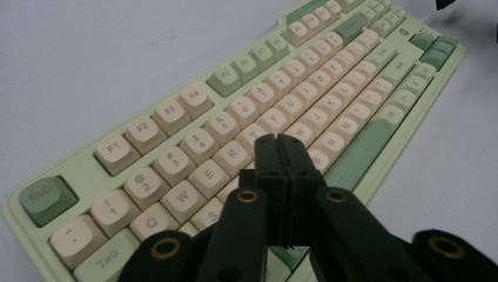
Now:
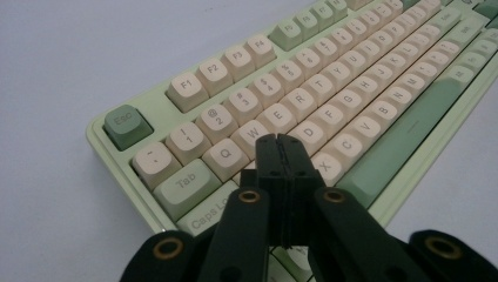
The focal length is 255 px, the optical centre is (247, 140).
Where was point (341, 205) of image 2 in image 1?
on the gripper
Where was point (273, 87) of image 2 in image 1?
[206, 142]
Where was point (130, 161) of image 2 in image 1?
[49, 239]
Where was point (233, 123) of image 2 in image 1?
[161, 188]
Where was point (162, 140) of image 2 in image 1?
[87, 211]
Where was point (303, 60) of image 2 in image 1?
[239, 110]
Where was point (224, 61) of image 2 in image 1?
[155, 118]
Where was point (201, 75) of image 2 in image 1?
[129, 136]
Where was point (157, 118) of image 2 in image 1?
[83, 185]
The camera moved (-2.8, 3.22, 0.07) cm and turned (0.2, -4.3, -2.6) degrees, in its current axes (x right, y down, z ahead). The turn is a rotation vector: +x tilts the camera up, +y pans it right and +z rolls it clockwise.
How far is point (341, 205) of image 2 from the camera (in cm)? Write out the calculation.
In image 1: it moves with the camera, so can't triangulate
Depth ≈ 6.6 cm
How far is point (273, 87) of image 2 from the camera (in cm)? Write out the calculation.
In image 1: (206, 142)
Lens distortion: small
With the camera's turn undone = (206, 142) rotated by (-0.2, 4.3, 2.6) degrees = (225, 141)
Parallax in y = 141 - 87 = 54 px
Pixels from centre = 141 - 140 = 1 px
Depth = (focal length · move down - pixels from centre · move ahead) / parallax = (255 · 3.22 - 1 · 0.07) / 54 = (821.1 - 0.07) / 54 = 821.03 / 54 = 15.2 cm
